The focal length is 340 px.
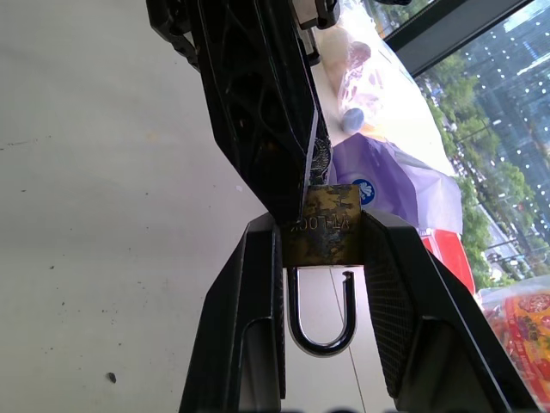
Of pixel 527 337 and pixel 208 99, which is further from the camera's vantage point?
pixel 527 337

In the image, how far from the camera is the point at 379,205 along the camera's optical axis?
30.1 cm

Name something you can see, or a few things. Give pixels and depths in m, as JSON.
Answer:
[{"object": "padlock", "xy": [326, 225], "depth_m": 0.094}]

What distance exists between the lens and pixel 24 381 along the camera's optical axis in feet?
0.452

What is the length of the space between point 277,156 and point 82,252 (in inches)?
5.37

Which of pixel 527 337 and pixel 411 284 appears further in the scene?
pixel 527 337

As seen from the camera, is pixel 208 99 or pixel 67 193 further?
pixel 67 193

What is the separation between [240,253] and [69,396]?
0.127m

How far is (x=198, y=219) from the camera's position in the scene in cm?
24.0

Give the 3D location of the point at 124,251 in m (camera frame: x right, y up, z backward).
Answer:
(-0.083, -0.026, -0.192)

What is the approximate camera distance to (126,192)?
210mm

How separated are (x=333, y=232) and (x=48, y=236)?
0.149 meters

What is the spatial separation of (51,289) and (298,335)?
12.4cm

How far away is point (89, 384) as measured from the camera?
0.498ft

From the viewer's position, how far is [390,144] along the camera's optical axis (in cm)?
31.4

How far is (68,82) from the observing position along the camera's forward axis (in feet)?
0.717

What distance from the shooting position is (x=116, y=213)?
7.85 inches

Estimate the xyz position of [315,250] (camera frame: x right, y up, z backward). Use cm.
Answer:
(1.2, -1.2, -9.1)
